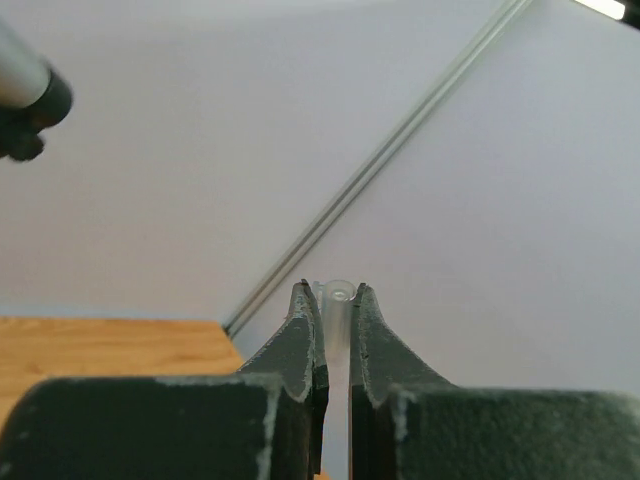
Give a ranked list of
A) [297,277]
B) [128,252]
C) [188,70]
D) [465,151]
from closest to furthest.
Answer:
[188,70] → [128,252] → [465,151] → [297,277]

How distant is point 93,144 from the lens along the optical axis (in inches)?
19.27

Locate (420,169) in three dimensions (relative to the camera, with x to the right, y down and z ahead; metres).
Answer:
(0.198, -0.138, 0.840)

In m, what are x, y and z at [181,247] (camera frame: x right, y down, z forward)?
(-0.219, 0.012, 0.698)

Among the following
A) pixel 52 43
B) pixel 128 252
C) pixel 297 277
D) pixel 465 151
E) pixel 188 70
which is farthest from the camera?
pixel 297 277

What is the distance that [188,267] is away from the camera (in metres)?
0.74

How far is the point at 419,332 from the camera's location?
78.3 cm

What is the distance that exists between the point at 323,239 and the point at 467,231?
29.4 centimetres

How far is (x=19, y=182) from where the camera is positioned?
1.530 feet

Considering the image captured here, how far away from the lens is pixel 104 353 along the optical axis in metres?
0.63

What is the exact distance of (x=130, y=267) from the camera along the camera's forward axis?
65.3cm

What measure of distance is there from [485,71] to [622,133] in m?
0.27

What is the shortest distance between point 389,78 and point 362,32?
0.13 meters

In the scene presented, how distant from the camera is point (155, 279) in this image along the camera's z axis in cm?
70.7

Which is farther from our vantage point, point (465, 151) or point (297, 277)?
point (297, 277)

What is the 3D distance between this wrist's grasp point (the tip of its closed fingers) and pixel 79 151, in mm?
446

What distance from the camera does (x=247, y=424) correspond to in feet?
0.11

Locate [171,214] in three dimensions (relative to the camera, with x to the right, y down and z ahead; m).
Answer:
(-0.213, -0.037, 0.636)

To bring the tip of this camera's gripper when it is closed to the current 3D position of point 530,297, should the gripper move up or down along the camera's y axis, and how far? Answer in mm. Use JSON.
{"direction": "down", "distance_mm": 78}

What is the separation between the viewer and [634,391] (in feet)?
2.01

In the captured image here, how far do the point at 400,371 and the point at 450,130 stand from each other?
2.684 feet

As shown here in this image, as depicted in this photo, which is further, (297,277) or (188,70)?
(297,277)

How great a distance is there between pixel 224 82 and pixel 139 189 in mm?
175

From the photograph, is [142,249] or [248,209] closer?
[142,249]

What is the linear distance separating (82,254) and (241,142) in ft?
0.85

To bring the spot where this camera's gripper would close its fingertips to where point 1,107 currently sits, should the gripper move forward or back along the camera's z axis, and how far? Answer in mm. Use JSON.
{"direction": "forward", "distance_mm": 58}

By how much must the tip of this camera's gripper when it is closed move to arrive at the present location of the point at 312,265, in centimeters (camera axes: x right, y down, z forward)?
(-2.2, 3.5, 76.1)
